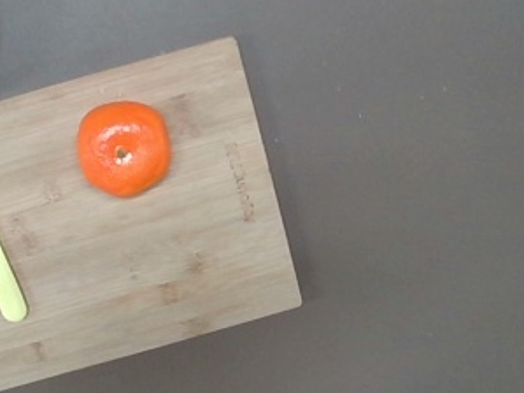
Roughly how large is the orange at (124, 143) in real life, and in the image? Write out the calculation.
Actual span: about 7.1 cm
Opposite edges: (124, 100), (124, 195)
Span in pixels = 195 - 100 = 95 px
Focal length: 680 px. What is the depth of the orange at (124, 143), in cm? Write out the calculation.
Distance = focal length * actual span / span in pixels = 680 * 7.1 / 95 = 50.8 cm
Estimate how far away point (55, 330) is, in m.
0.579
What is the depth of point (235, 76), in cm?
54.8
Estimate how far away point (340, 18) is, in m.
0.558
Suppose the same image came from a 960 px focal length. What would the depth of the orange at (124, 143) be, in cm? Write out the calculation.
Distance = focal length * actual span / span in pixels = 960 * 7.1 / 95 = 71.7 cm
